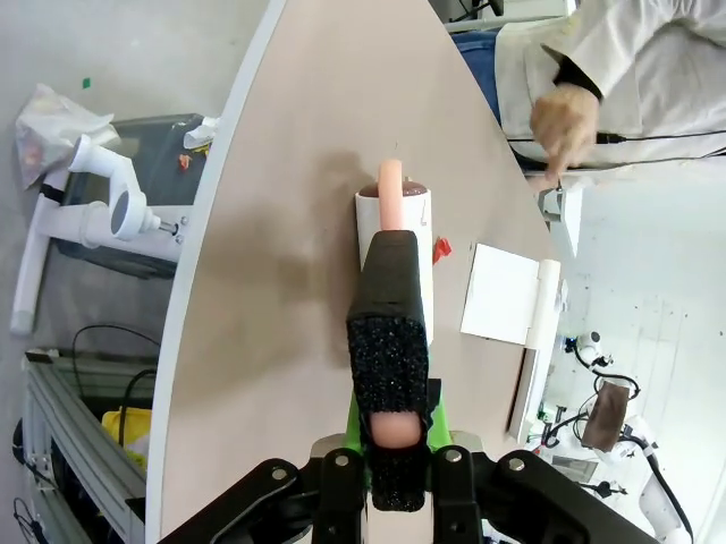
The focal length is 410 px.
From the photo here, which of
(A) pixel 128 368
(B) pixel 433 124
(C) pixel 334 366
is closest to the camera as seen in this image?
(C) pixel 334 366

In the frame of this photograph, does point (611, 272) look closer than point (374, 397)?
No

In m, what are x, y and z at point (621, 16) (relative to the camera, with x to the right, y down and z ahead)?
(0.359, -0.366, 0.409)

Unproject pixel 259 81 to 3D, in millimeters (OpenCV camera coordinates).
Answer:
(-50, -95, 178)

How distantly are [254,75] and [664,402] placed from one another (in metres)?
4.047

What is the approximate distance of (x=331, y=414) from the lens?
10.38 inches

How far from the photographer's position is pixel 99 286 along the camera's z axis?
0.825 metres

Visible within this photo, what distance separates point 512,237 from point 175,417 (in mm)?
538

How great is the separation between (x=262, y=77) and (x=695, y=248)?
4.173 meters

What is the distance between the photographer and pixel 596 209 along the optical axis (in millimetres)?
3502

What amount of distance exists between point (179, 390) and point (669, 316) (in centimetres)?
404.9

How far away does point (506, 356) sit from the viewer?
66.5 centimetres

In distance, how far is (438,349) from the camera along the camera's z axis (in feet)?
1.315

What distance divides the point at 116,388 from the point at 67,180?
47.2 centimetres

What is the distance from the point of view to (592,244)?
3567 mm

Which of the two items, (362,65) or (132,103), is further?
(132,103)

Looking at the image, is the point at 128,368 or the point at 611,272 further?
the point at 611,272

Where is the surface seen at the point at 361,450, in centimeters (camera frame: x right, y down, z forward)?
(-0.1, 4.8, 10.8)

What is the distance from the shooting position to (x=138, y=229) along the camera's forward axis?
28.8cm

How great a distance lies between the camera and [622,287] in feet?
10.940

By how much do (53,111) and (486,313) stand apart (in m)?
0.851

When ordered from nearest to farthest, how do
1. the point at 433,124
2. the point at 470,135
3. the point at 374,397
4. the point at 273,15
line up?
the point at 374,397
the point at 273,15
the point at 433,124
the point at 470,135

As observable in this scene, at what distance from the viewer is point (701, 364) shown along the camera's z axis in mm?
2733
